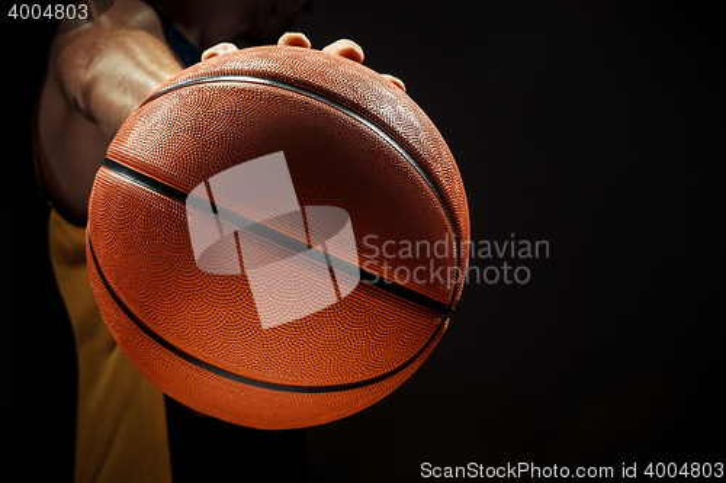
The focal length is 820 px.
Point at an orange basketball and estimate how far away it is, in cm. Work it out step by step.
Position in the image: (276, 238)
Edges: (143, 372), (413, 102)
Size in the image = √((413 - 143)² + (372 - 102)²) = 382 px
True size ≈ 24.0 cm
Depth = focal length · true size / size in the image = 820 · 24.0 / 382 = 51.5 cm
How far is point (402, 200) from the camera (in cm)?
51.6
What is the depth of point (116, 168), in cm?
53.8
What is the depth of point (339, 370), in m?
0.530
